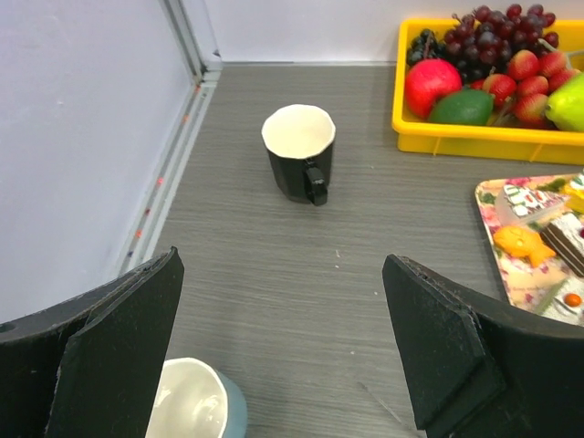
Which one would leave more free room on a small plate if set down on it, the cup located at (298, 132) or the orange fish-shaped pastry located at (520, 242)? the orange fish-shaped pastry
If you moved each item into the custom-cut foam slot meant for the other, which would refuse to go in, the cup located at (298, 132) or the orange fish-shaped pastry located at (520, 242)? the cup
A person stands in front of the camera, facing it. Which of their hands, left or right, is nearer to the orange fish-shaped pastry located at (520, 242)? left
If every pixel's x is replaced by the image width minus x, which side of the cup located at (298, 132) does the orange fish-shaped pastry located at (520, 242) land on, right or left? left
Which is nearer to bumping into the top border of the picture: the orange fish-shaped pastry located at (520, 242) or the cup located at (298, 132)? the cup
